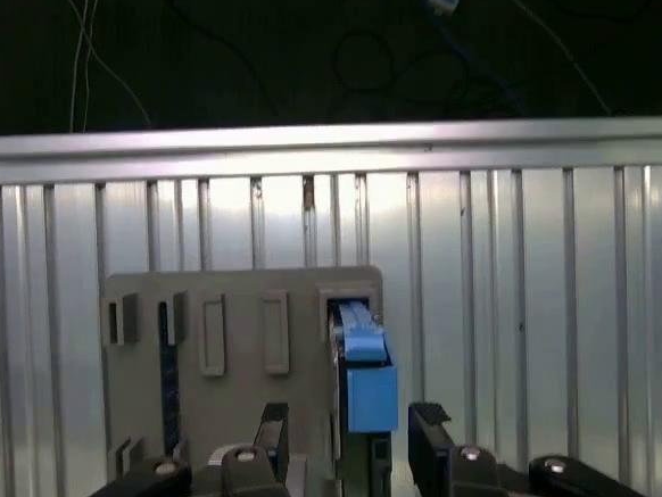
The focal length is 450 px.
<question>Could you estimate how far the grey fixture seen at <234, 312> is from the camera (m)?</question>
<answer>0.334 m</answer>
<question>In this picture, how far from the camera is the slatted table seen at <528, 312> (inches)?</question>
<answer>13.7 in</answer>
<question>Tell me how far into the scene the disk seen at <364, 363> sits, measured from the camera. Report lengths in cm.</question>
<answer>18.8 cm</answer>
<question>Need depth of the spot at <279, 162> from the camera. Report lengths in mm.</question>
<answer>344 mm</answer>
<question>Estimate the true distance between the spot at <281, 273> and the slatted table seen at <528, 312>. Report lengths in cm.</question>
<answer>19.1 cm</answer>
